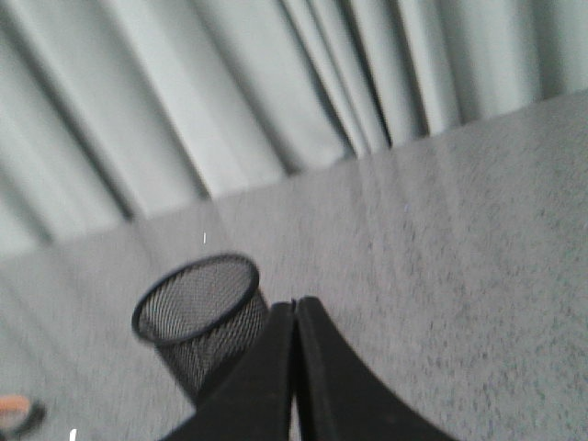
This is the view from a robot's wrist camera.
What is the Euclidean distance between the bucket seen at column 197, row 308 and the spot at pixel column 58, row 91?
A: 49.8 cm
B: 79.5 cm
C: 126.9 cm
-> A: 49.8 cm
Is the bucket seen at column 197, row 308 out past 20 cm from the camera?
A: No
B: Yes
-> B: Yes
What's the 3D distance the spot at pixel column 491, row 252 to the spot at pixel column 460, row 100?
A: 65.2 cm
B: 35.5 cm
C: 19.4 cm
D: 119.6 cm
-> B: 35.5 cm
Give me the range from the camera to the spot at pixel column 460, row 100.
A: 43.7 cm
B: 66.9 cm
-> B: 66.9 cm
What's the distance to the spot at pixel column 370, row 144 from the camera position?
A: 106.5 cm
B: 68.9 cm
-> B: 68.9 cm
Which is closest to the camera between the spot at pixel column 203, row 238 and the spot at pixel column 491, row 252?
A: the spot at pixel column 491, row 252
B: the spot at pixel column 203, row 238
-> A: the spot at pixel column 491, row 252
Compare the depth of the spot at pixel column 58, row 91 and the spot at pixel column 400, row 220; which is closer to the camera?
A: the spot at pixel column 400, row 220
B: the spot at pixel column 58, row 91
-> A: the spot at pixel column 400, row 220
